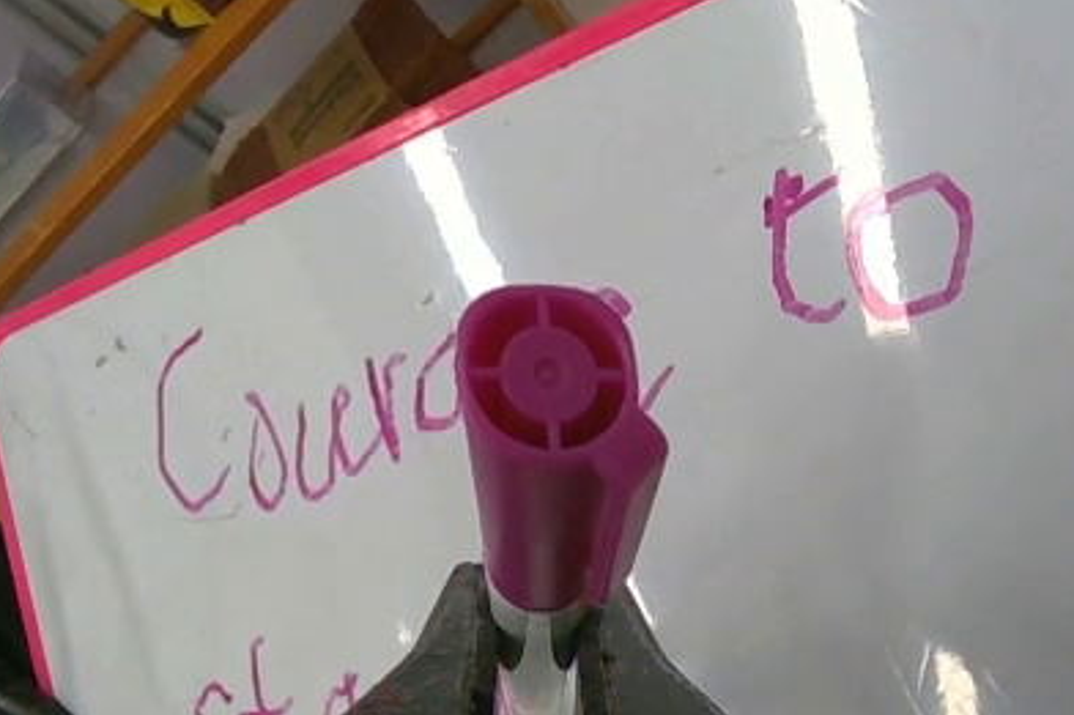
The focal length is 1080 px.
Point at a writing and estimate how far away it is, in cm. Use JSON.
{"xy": [787, 198], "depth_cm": 18.7}
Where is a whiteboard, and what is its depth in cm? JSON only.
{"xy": [1006, 201], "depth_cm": 16.8}
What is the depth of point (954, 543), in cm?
17.7
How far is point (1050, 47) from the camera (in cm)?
16.2
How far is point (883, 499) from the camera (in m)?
0.18
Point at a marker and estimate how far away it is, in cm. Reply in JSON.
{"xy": [568, 458], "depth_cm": 7.1}
